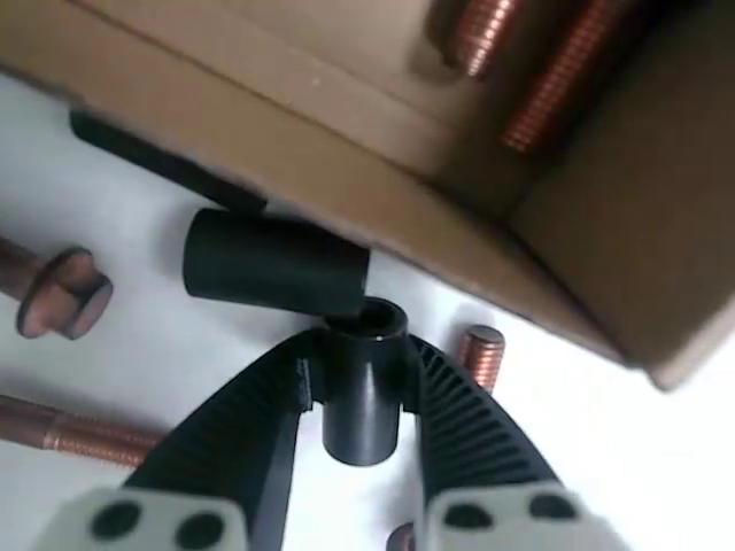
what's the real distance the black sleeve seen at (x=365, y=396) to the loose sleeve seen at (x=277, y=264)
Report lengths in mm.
33 millimeters.
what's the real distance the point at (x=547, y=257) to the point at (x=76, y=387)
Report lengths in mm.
104 millimeters.
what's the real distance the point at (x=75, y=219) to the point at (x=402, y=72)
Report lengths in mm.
67 millimeters.
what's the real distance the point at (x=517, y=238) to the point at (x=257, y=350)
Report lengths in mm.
59 millimeters.
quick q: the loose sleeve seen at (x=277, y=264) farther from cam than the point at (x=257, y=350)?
Nope.
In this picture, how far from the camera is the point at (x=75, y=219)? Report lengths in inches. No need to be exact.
4 inches.
